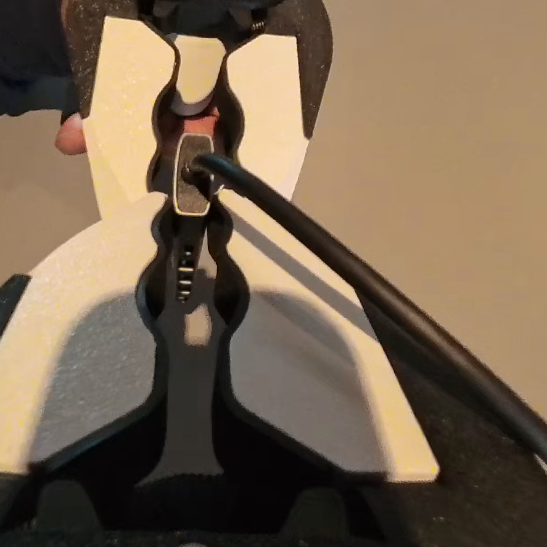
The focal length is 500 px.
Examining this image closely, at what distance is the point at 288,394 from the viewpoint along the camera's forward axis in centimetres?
7.7

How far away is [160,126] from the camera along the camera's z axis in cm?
18.8

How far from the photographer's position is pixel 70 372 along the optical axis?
73 mm

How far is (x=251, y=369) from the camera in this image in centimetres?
8.0

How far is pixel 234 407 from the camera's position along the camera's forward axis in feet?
0.242

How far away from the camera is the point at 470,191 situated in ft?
1.015

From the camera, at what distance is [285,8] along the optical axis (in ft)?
0.591

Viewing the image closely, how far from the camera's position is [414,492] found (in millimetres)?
69

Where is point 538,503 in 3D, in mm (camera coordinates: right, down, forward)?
(31, 28, 71)

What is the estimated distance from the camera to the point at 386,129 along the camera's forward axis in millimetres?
323
